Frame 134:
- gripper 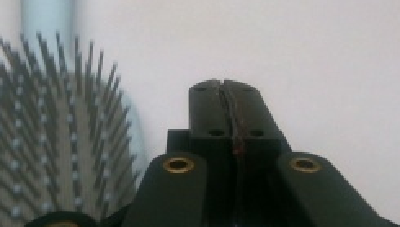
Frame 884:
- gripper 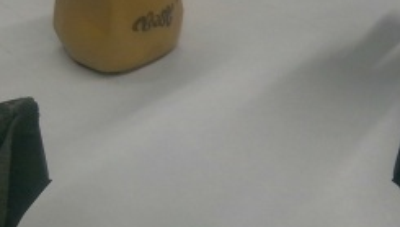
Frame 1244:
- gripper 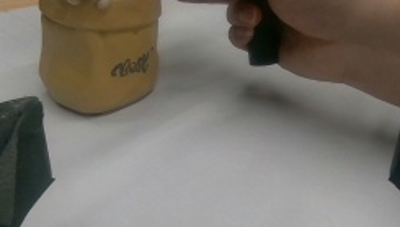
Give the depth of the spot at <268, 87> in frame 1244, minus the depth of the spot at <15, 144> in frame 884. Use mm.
233
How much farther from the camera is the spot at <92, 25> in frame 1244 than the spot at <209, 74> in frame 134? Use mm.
32
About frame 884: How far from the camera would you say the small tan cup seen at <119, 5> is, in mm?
197
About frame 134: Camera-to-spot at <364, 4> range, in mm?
220
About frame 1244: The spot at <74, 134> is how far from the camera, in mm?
224
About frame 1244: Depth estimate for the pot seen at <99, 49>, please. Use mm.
218
